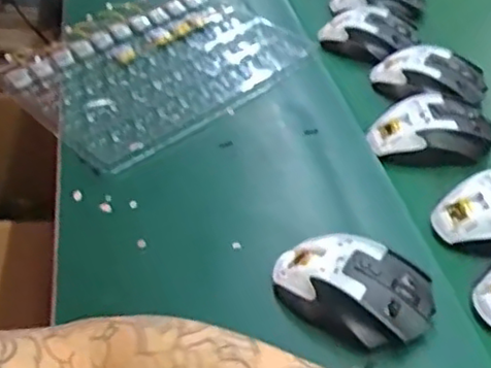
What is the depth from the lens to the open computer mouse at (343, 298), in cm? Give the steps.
Edges: (284, 252), (430, 327)
Real size across the view ≈ 12.1 cm
Size in the image = sqrt((430 - 284)^2 + (327 - 252)^2) = 164 px
Focal length ≈ 680 px
Distance from the camera = focal length * real size / size in the image = 680 * 12.1 / 164 = 50.2 cm
